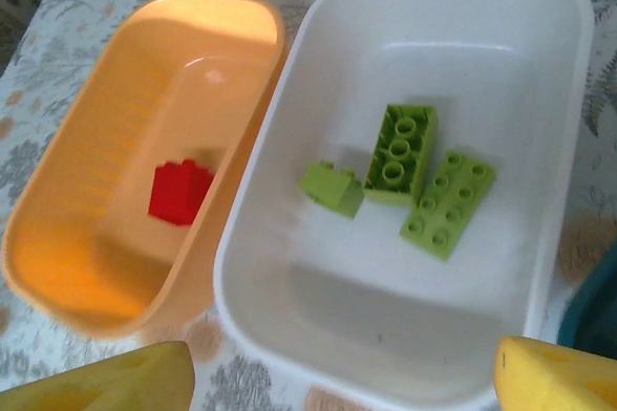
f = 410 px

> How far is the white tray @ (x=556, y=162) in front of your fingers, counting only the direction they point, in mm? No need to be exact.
104 millimeters
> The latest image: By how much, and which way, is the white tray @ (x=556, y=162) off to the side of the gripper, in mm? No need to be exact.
98 millimeters right
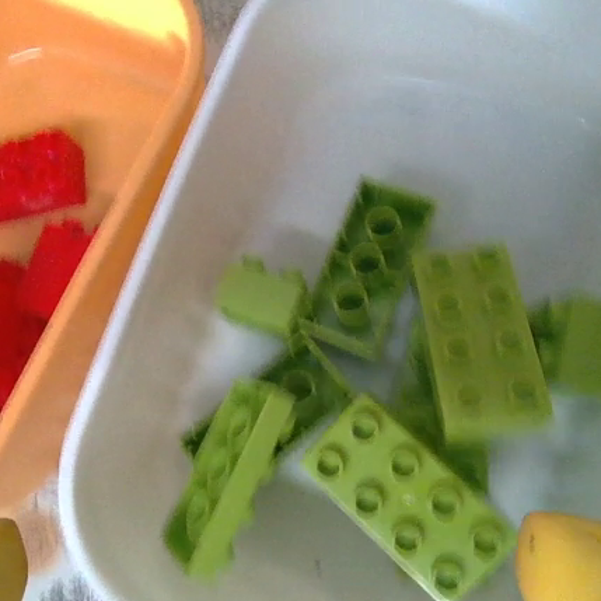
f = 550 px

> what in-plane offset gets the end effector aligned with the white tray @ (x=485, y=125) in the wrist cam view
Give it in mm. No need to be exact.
93 millimeters right / 55 millimeters up
